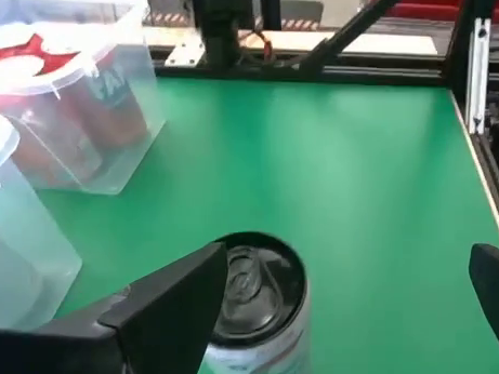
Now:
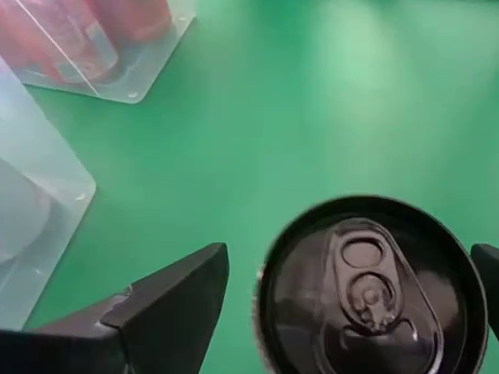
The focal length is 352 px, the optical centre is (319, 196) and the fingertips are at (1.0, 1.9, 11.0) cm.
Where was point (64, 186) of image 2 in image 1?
[55, 265]
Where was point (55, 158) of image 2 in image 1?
[50, 243]
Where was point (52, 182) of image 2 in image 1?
[45, 263]
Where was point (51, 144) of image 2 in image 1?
[48, 230]
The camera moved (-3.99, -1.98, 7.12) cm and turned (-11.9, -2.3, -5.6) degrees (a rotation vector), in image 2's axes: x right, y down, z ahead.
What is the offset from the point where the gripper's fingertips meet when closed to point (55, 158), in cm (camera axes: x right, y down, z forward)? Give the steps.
Same point in image 1: (50, 243)
Lens distortion: small, but there's too little parallax to triangulate reliably
Estimated depth ≈ 23.1 cm
Right of the camera ≈ -17.5 cm
Down from the camera ≈ -2.6 cm
From the fingertips = (right, down, depth) - fingertips = (-17.5, -2.6, 23.1) - (1.0, 1.9, 11.0) = (-18.5, -4.5, 12.1) cm
Is that point where the fingertips would close? no
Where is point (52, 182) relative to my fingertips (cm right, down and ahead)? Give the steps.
Same point in image 1: (45, 263)
Lens distortion: small
Corrected for the turn = (45, 263) rotated by (11.9, 2.3, 5.6) degrees = (68, 163)
Disparity in y = 163 - 182 = -19 px
Pixels from centre = 163 - 196 = -33 px
Depth = (focal length · move down - pixels from centre · move ahead) / disparity = (352 · (-1.98) - (-33) · 7.12) / (-19) = (-696.96 - (-234.96)) / (-19) = -462 / (-19) = 24.3 cm
Right of the camera ≈ -18.7 cm
Down from the camera ≈ -1.0 cm
From the fingertips = (right, down, depth) - fingertips = (-18.7, -1.0, 24.3) - (1.0, 1.9, 11.0) = (-19.7, -2.9, 13.3) cm
Is that point where the fingertips would close? no
